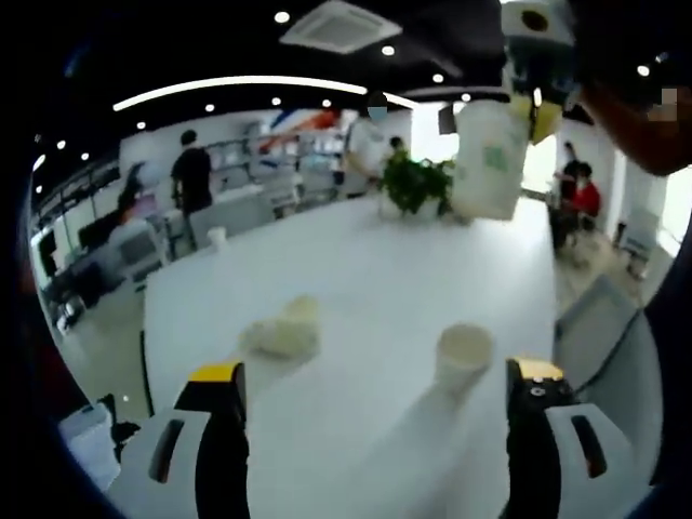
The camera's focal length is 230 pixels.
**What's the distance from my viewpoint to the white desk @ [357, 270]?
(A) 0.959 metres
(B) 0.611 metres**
(B)

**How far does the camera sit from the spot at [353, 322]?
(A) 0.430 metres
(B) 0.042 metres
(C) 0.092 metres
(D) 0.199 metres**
(A)

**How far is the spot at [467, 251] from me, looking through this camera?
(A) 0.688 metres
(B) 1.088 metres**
(A)

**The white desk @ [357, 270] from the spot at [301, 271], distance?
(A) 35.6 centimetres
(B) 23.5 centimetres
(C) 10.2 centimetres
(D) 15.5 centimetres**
(D)

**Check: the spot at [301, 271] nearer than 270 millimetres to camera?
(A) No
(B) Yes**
(A)

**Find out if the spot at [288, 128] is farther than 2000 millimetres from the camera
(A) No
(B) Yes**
(B)

